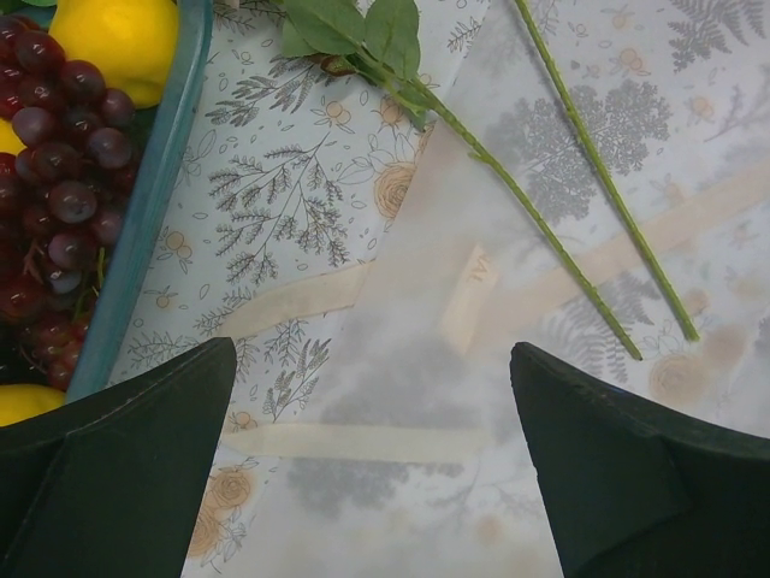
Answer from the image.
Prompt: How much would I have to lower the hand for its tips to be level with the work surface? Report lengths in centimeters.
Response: ~17.6 cm

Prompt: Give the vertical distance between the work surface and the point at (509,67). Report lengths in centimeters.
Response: ~0.0 cm

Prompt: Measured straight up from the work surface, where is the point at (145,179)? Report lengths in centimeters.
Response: ~8.5 cm

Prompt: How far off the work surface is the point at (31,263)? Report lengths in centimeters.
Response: ~8.3 cm

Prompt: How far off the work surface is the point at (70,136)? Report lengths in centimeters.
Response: ~8.0 cm

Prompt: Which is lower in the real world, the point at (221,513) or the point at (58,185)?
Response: the point at (221,513)

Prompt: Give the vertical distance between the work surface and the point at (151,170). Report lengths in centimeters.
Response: ~8.5 cm

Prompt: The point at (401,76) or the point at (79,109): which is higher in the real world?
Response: the point at (79,109)

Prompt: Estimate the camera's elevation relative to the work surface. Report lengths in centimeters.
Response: ~32.4 cm

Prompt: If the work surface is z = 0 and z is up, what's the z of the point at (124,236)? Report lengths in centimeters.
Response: ~8.4 cm

